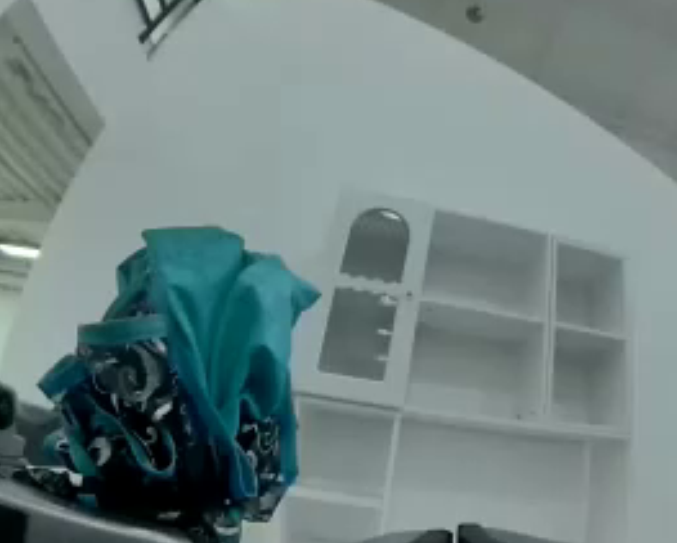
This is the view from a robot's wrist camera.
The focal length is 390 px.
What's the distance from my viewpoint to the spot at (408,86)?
~1.60 m
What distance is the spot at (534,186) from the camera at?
~1.40 m
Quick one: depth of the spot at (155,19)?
~2.00 m
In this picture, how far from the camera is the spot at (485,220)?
~1.16 m
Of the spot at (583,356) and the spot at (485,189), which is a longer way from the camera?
The spot at (485,189)
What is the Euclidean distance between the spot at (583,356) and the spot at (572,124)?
~1.10 m
